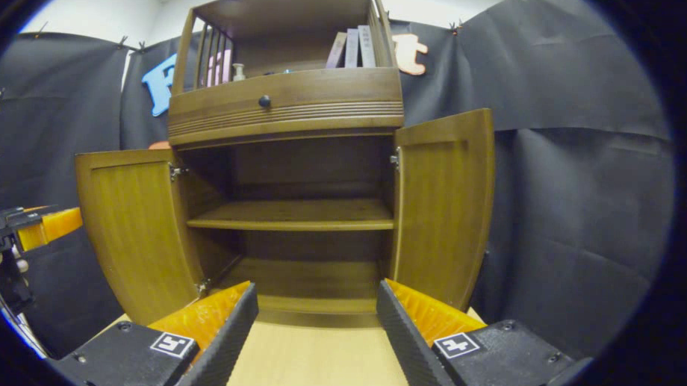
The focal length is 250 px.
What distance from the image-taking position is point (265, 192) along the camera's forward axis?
91.0 centimetres

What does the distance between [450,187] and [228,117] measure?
1.538ft

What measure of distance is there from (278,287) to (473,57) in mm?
1506

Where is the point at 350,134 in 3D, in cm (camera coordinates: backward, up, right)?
(-47.5, 13.5, 1.6)

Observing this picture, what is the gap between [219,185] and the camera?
2.446 feet

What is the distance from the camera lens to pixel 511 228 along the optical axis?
0.867m

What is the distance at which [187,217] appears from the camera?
1.764ft

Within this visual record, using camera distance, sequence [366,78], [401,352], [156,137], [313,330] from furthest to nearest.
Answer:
[156,137] > [313,330] > [366,78] > [401,352]

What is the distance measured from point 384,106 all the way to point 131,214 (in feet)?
1.912

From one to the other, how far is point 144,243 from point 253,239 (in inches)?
22.15

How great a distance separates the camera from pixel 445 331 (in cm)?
8.5

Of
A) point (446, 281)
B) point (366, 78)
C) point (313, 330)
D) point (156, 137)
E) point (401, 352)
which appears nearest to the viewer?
point (401, 352)

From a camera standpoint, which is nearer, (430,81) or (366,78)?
(366,78)

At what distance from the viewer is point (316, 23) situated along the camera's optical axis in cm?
73.2

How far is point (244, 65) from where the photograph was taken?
824 mm

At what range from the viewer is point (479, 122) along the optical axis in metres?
0.192

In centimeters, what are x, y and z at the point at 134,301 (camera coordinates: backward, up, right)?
(-30.1, -26.2, -42.4)

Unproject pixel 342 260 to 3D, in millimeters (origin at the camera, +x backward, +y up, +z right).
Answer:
(-940, -311, 0)

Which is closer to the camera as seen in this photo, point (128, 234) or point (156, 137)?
point (128, 234)

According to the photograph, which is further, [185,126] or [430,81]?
[430,81]

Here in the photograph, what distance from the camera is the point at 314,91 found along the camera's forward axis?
457mm

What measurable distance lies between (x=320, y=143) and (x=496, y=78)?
0.901 m

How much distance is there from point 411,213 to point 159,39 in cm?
157.6
